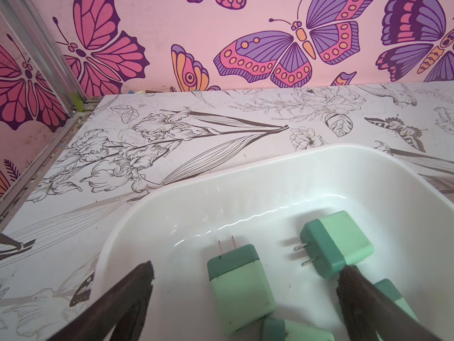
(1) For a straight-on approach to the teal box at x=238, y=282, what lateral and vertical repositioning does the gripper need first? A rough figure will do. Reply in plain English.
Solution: 0 inches to the left and 2 inches down in the gripper frame.
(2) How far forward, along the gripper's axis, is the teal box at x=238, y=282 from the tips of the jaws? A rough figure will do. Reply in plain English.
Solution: Estimated 1 inch.
